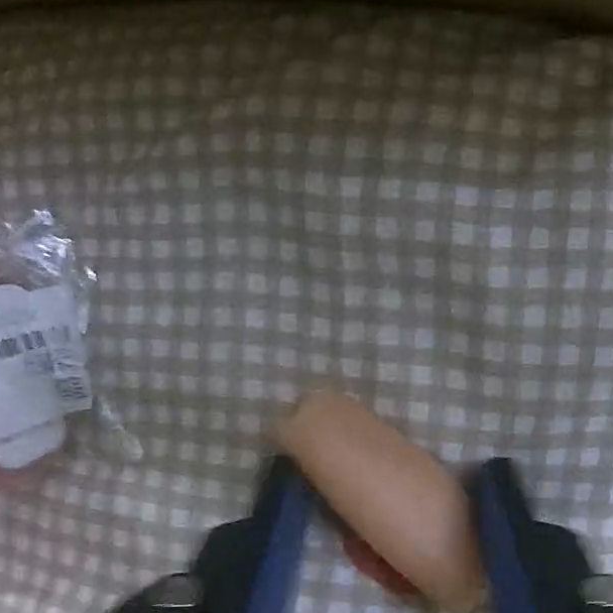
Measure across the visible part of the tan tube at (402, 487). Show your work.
True size ≈ 2.0 cm
Endpoints: (359, 534), (431, 456)
Size in pixels = √((431 − 359)² + (534 − 456)²) = 106 px
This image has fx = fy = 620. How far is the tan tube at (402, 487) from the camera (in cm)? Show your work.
Depth = focal length × true size / size in pixels = 620 × 2.0 / 106 = 11.7 cm
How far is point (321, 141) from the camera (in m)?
0.12
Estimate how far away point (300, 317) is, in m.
0.12
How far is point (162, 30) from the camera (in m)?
0.12
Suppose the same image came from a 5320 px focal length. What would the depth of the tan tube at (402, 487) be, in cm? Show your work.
Depth = focal length × true size / size in pixels = 5320 × 2.0 / 106 = 100.4 cm
